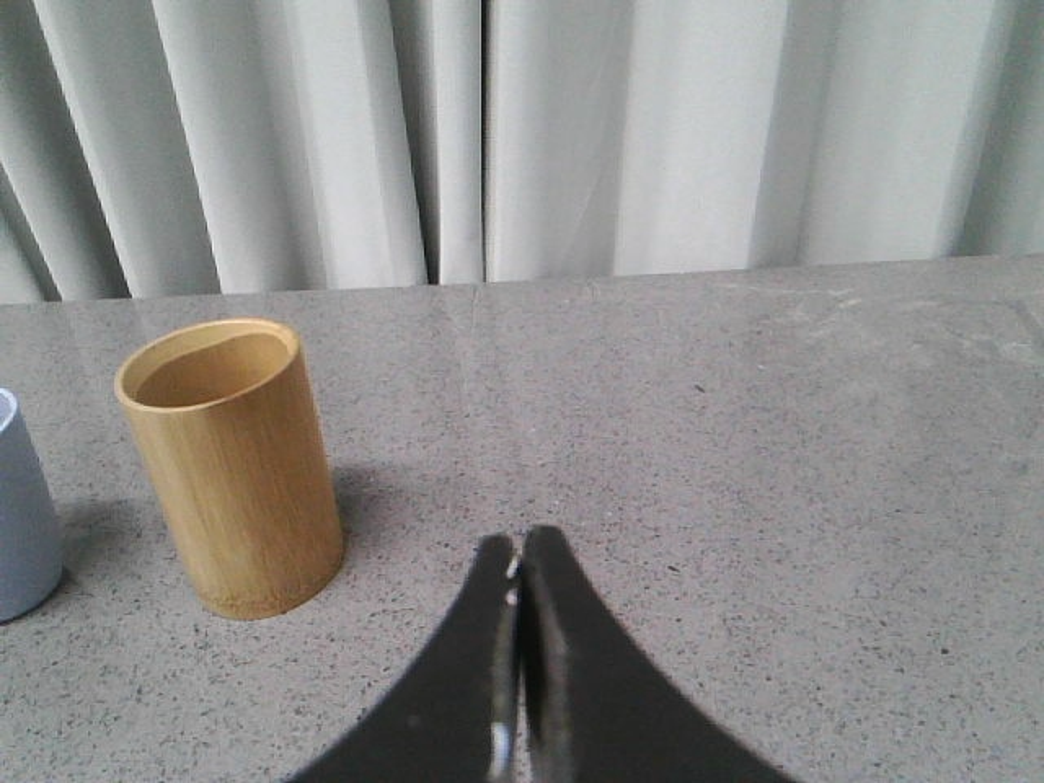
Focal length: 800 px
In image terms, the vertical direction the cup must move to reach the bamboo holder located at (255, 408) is up.
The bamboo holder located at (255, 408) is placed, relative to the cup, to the right in this shot.
